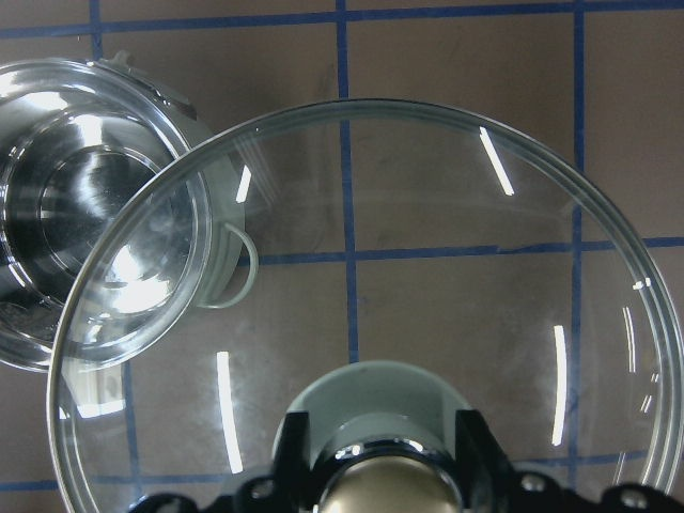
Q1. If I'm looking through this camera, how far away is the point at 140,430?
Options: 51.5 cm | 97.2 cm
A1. 51.5 cm

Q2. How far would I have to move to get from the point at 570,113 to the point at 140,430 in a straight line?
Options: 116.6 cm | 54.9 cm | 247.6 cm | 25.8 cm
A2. 54.9 cm

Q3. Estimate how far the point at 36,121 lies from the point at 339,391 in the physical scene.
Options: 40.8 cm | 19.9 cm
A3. 40.8 cm

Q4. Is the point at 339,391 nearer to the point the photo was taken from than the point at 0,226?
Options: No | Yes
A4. Yes

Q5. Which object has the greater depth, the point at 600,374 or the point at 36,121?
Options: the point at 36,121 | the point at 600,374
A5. the point at 600,374

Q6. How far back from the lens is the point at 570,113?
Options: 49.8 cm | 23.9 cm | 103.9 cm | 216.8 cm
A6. 49.8 cm

